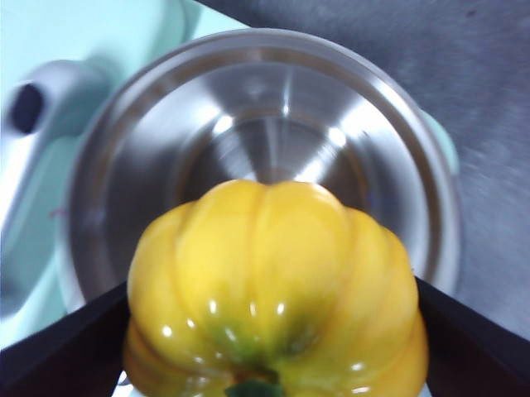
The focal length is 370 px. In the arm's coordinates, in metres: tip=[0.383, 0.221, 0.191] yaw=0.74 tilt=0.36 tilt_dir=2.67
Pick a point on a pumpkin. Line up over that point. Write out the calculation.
Pumpkin: at (272, 289)
Going straight down, the gripper lands at: (274, 286)
Error right in the picture ≈ 0.006 m
Error up in the picture ≈ 0.012 m
Picture right, in the arm's axes = (cos(yaw), sin(yaw)) = (cos(0.74), sin(0.74)) = (0.738, 0.674)
Picture up, in the arm's axes = (-sin(yaw), cos(yaw)) = (-0.674, 0.738)
Move = error right × picture right + error up × picture up = 0.006 × (0.738, 0.674) + 0.012 × (-0.674, 0.738) = (-0.004, 0.013) m
Target = tip + move = (0.383, 0.221) + (-0.004, 0.013) = (0.379, 0.234) m
Distance to move = √((-0.004)² + 0.013²) = 0.014 m
Already lined up (within 0.02 m)? 0.014 < 0.02, so yes
